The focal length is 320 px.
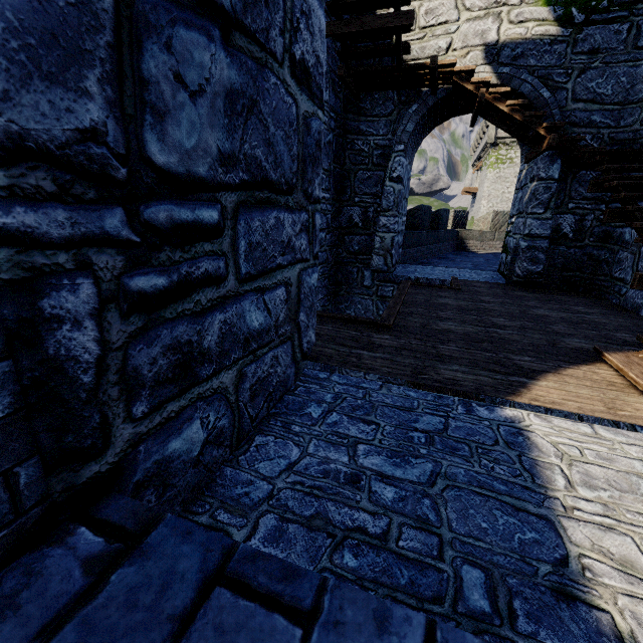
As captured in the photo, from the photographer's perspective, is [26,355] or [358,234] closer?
[26,355]

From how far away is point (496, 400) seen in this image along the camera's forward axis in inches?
334

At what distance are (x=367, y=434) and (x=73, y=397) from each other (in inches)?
65.3

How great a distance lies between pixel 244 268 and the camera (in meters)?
1.73

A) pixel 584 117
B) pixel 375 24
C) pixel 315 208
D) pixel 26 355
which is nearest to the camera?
pixel 26 355

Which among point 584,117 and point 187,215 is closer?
point 187,215

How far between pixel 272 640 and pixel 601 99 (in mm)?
9258

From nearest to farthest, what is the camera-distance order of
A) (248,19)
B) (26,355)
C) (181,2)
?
(26,355) → (181,2) → (248,19)

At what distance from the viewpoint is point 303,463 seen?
1.86 meters

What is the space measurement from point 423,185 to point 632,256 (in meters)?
82.6

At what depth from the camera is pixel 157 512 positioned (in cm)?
103

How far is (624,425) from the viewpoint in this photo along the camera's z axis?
5.42 metres

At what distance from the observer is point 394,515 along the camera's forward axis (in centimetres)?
156

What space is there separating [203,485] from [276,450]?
0.45m

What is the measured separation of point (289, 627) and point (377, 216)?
829 cm

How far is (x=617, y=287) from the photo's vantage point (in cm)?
621

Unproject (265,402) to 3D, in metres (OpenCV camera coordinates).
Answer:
(-0.39, 0.56, 2.23)

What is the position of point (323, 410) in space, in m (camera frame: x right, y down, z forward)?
(0.01, 0.66, 2.38)

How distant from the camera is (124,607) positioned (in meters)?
0.76

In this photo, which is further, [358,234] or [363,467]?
[358,234]

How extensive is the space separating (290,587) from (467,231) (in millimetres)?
18465

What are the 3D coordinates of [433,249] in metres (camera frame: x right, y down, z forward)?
(4.57, -2.93, 13.10)

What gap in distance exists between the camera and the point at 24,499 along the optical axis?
2.96 feet
